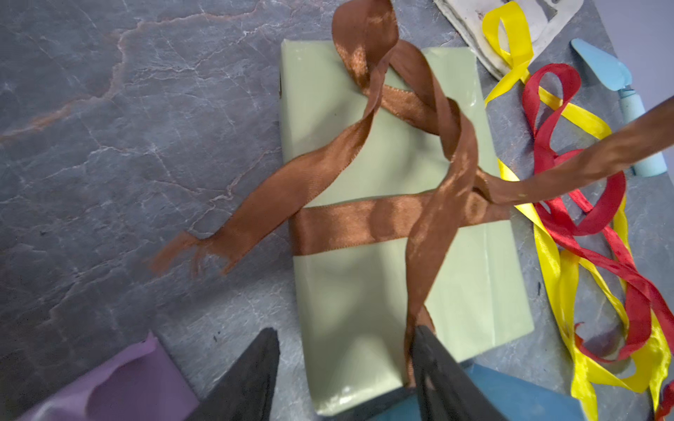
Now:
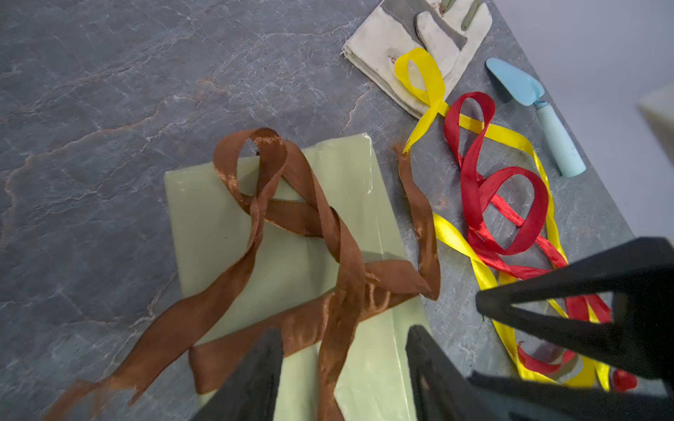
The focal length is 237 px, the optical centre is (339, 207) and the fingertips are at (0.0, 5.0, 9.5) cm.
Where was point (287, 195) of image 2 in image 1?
[396, 87]
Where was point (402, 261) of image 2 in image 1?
[499, 178]
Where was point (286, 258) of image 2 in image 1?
[388, 148]
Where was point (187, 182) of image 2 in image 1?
[304, 52]
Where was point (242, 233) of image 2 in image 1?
[353, 109]
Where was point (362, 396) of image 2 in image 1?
[451, 306]
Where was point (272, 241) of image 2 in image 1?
[376, 128]
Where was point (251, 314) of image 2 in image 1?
[353, 192]
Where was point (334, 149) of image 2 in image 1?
[439, 57]
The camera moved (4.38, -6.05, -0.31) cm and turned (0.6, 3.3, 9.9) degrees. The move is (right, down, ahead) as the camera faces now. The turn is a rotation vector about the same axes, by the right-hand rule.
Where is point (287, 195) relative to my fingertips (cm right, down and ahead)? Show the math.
Same point in image 1: (396, 87)
Lens distortion: small
Corrected for the turn = (396, 87) rotated by (-0.6, -3.3, -9.9) degrees = (361, 85)
Disparity in y = 85 - 195 = -110 px
Pixels from centre = 85 - 207 = -122 px
Depth = (focal length * move down - pixels from centre * move ahead) / disparity = (237 * (-6.05) - (-122) * (-0.31)) / (-110) = (-1433.85 - 37.82) / (-110) = -1471.67 / (-110) = 13.4 cm
Right of the camera = (x - centre x) * depth / focal length = (287 - 339) * 13.4 / 237 = -2.9 cm
Down from the camera = (y - centre y) * depth / focal length = (195 - 207) * 13.4 / 237 = -0.7 cm
From the fingertips = (right, down, depth) - fingertips = (-2.9, -0.7, 13.4) - (0.0, 5.0, 9.5) = (-2.9, -5.7, 3.9) cm
Between the fingers? no
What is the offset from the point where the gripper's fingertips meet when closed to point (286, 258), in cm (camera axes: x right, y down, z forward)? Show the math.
Same point in image 1: (388, 148)
Lens distortion: small
Corrected for the turn = (388, 148) rotated by (-0.6, -3.3, -9.9) degrees = (363, 145)
Disparity in y = 145 - 258 = -113 px
Pixels from centre = 145 - 207 = -62 px
Depth = (focal length * move down - pixels from centre * move ahead) / disparity = (237 * (-6.05) - (-62) * (-0.31)) / (-113) = (-1433.85 - 19.22) / (-113) = -1453.07 / (-113) = 12.9 cm
Right of the camera: about -2.9 cm
Down from the camera: about 2.6 cm
From the fingertips = (right, down, depth) - fingertips = (-2.9, 2.6, 12.9) - (0.0, 5.0, 9.5) = (-2.9, -2.4, 3.4) cm
Between the fingers? no
